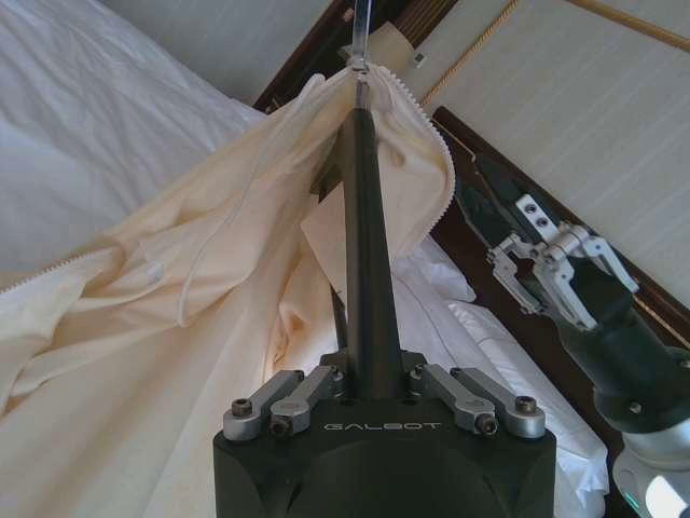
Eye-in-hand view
- range point 468,85 to point 501,31 (m): 0.31
- depth order point 613,189 vs point 21,166 - farther: point 613,189
- point 277,46–point 21,166 distance (m): 2.91
- point 501,31 observed depth (m): 2.18
- depth reading for point 468,85 (m): 2.24
